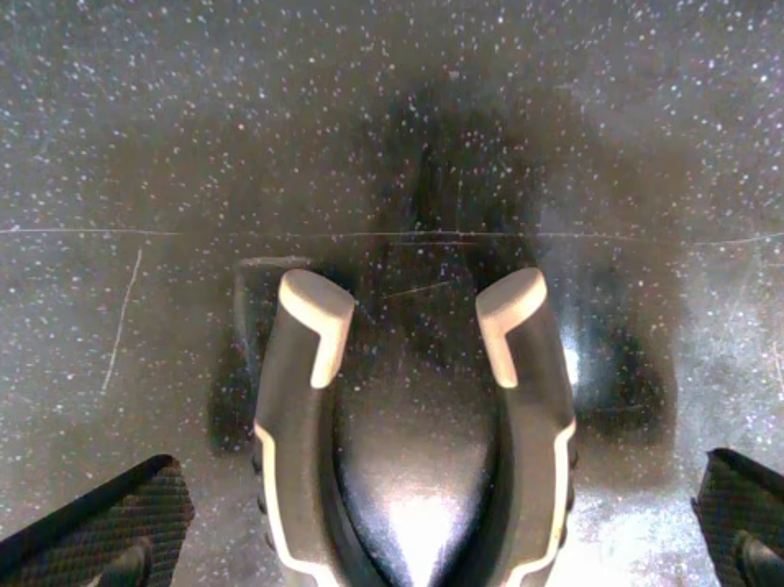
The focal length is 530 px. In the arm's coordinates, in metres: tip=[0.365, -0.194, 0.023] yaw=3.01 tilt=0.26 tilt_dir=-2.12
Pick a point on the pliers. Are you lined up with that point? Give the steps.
Pliers: at (312, 409)
Going straight down, the gripper lands at: (429, 458)
Offset right in the picture: about -0.020 m
Offset up in the picture: about 0.019 m
Picture right, in the arm's axes = (cos(yaw), sin(yaw)) = (cos(3.01), sin(3.01)) = (-0.991, 0.131)
Picture up, in the arm's axes = (-sin(yaw), cos(yaw)) = (-0.131, -0.991)
Move = offset right * picture right + offset up * picture up = -0.020 * (-0.991, 0.131) + 0.019 * (-0.131, -0.991) = (0.017, -0.021) m
Goal = tip + move = (0.365, -0.194) + (0.017, -0.021) = (0.382, -0.215) m
Length of the move = sqrt(0.017^2 + (-0.021)^2) = 0.027 m
Lined up (within 0.02 m)? 0.027 >= 0.02, so no
